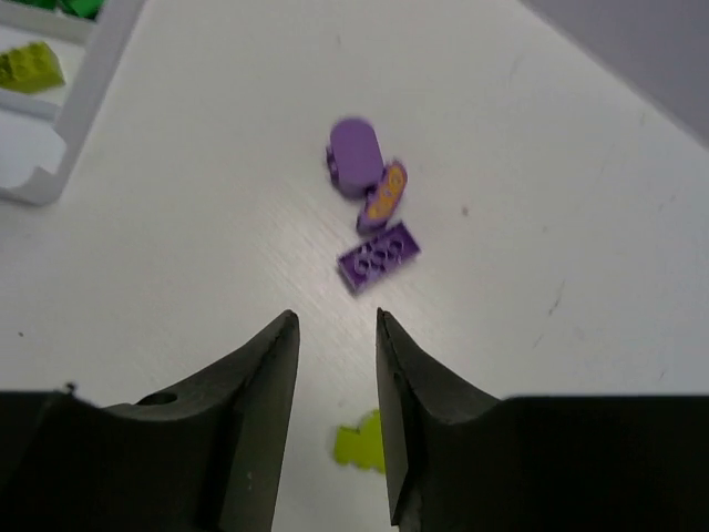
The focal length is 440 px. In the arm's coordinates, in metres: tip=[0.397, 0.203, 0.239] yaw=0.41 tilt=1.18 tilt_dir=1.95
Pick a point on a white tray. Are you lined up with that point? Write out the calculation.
White tray: pixel (48, 143)
Where the gripper would land, going straight down: (328, 368)
Offset right in the picture ~ -0.257 m
Offset up in the picture ~ 0.192 m
Picture right, in the arm's axes = (cos(yaw), sin(yaw)) = (cos(0.41), sin(0.41)) = (0.917, 0.399)
Picture up, in the arm's axes = (-sin(yaw), cos(yaw)) = (-0.399, 0.917)
Move = offset right * picture right + offset up * picture up = -0.257 * (0.917, 0.399) + 0.192 * (-0.399, 0.917) = (-0.312, 0.074) m
Goal = tip + move = (0.397, 0.203) + (-0.312, 0.074) = (0.085, 0.277) m
Length of the move = sqrt((-0.312)**2 + 0.074**2) = 0.321 m
Lined up (within 0.02 m)? 0.321 >= 0.02, so no
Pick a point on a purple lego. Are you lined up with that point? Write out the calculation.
Purple lego: pixel (384, 252)
Where the gripper would land, going straight down: (328, 368)
Offset right in the picture ~ 0.045 m
Offset up in the picture ~ 0.093 m
Picture right, in the arm's axes = (cos(yaw), sin(yaw)) = (cos(0.41), sin(0.41)) = (0.917, 0.399)
Picture up, in the arm's axes = (-sin(yaw), cos(yaw)) = (-0.399, 0.917)
Move = offset right * picture right + offset up * picture up = 0.045 * (0.917, 0.399) + 0.093 * (-0.399, 0.917) = (0.004, 0.103) m
Goal = tip + move = (0.397, 0.203) + (0.004, 0.103) = (0.401, 0.306) m
Length of the move = sqrt(0.004**2 + 0.103**2) = 0.103 m
Lined up (within 0.02 m)? 0.103 >= 0.02, so no
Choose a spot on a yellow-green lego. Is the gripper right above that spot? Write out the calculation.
Yellow-green lego: pixel (30, 69)
Where the gripper would land, going straight down: (328, 368)
Offset right in the picture ~ -0.268 m
Offset up in the picture ~ 0.249 m
Picture right, in the arm's axes = (cos(yaw), sin(yaw)) = (cos(0.41), sin(0.41)) = (0.917, 0.399)
Picture up, in the arm's axes = (-sin(yaw), cos(yaw)) = (-0.399, 0.917)
Move = offset right * picture right + offset up * picture up = -0.268 * (0.917, 0.399) + 0.249 * (-0.399, 0.917) = (-0.345, 0.121) m
Goal = tip + move = (0.397, 0.203) + (-0.345, 0.121) = (0.052, 0.324) m
Length of the move = sqrt((-0.345)**2 + 0.121**2) = 0.366 m
Lined up (within 0.02 m)? 0.366 >= 0.02, so no
